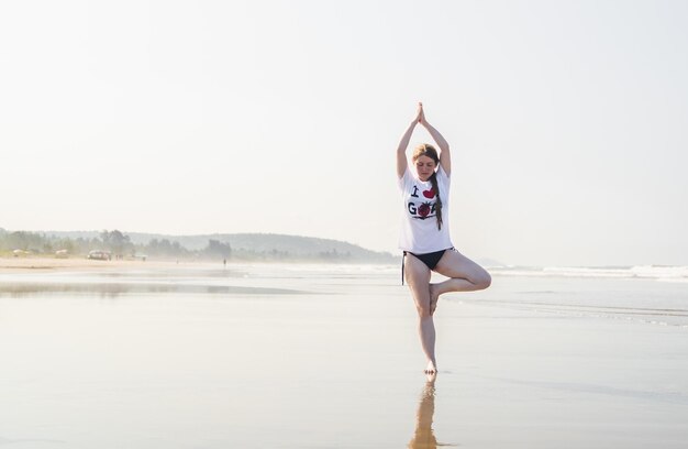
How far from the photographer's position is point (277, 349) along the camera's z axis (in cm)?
751

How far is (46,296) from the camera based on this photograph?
1494cm

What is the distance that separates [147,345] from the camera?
25.1 ft

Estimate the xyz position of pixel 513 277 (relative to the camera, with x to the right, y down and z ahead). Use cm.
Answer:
(731, 230, 3838)

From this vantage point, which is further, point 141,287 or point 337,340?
point 141,287

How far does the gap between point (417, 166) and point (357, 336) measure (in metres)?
2.81

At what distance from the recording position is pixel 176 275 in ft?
113

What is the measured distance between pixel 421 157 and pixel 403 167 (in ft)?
0.49

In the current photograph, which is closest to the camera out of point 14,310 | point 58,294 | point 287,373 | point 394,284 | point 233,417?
point 233,417

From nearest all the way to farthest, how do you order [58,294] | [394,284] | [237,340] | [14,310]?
[237,340], [14,310], [58,294], [394,284]

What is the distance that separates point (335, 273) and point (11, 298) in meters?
33.2

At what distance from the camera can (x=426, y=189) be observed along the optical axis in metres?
6.46

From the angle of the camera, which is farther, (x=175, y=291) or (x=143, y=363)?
(x=175, y=291)

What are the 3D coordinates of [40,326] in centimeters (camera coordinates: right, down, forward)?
(-312, 104, 916)

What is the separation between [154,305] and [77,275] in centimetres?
1848

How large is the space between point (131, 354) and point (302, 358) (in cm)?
133

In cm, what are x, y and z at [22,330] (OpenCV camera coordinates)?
(-313, 103, 869)

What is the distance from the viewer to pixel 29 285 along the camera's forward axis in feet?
65.0

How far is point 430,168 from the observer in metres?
6.52

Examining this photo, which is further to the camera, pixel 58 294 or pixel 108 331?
pixel 58 294

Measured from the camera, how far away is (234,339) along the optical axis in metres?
8.31

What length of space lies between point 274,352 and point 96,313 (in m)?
4.72

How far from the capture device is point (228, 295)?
1700 cm
